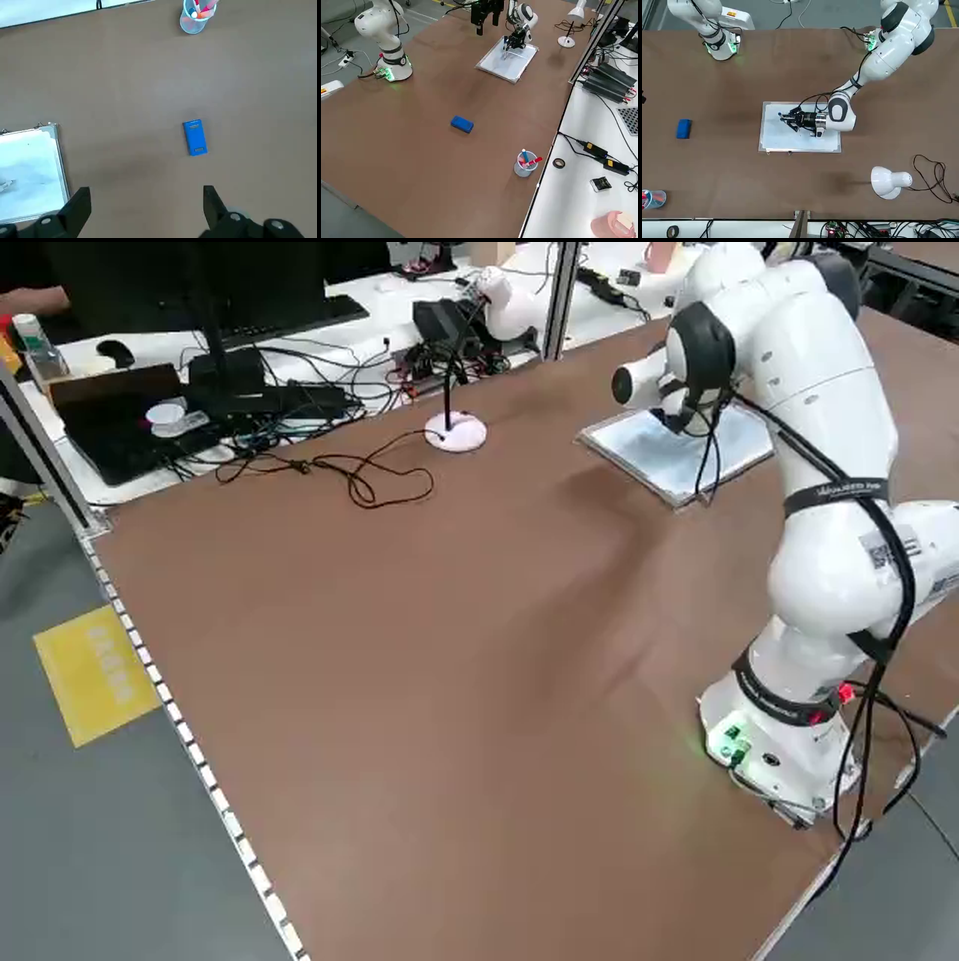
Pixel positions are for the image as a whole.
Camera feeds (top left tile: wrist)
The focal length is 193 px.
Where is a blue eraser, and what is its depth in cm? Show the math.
Pixel: (195, 137)
Edge pixels: (192, 120), (198, 154)
Apparent size = sqrt((198 - 192)^2 + (154 - 120)^2) = 35 px
Actual size: about 11.1 cm
Distance = focal length * actual size / apparent size = 193 * 11.1 / 35 = 61.2 cm
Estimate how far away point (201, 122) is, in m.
0.625
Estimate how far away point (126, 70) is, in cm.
61.5
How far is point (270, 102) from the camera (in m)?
0.624
